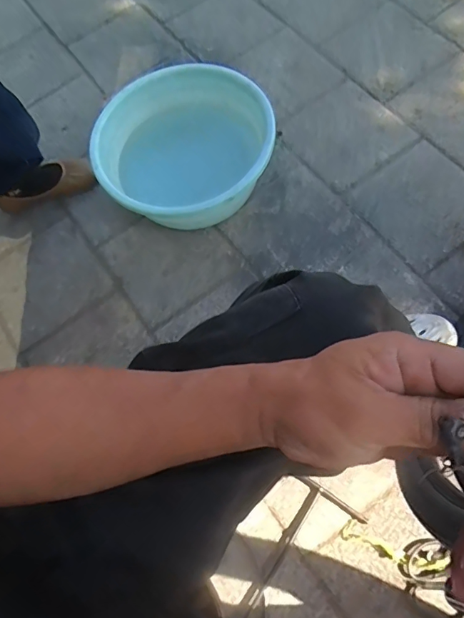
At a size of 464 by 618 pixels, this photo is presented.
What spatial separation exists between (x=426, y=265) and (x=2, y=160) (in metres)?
0.73

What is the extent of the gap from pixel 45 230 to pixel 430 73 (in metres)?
0.96

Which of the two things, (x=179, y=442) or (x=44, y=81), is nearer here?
(x=179, y=442)

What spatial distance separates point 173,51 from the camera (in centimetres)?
117.5

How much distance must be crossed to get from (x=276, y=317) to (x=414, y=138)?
868 millimetres

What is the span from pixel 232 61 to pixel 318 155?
0.38 m

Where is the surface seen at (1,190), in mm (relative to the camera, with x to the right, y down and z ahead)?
(-296, -152, 591)

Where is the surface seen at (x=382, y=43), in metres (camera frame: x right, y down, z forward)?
(0.381, -0.670, 1.162)

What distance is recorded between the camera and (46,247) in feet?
3.05

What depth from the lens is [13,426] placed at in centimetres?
28.8

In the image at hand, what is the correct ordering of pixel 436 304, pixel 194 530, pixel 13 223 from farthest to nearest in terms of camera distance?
pixel 13 223 > pixel 436 304 > pixel 194 530

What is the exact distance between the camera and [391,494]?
727mm

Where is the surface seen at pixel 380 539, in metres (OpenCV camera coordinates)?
(0.227, 0.353, 0.704)

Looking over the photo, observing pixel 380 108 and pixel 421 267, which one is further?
pixel 380 108

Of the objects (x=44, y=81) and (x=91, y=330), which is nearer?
(x=91, y=330)

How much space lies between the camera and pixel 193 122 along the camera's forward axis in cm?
96.5

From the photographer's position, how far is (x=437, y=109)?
1.06 m

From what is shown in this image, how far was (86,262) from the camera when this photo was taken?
0.92m

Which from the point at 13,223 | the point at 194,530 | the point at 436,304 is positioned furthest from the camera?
the point at 13,223

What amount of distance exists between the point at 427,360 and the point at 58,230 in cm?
85.1

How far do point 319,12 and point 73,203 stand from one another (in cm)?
87.6

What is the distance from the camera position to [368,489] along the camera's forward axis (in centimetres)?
73.8

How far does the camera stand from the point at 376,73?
1.12 metres
